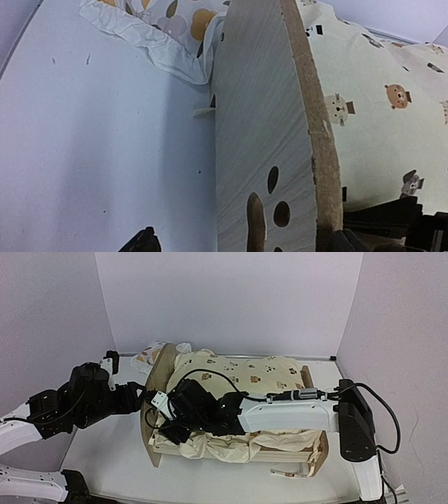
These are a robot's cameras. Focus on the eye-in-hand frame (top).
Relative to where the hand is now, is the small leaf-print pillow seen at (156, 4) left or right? Left, I think.
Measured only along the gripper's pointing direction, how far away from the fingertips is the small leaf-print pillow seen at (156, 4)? 40 cm from the fingertips.
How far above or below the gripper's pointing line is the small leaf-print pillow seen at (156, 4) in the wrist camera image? Jog 5 cm up.
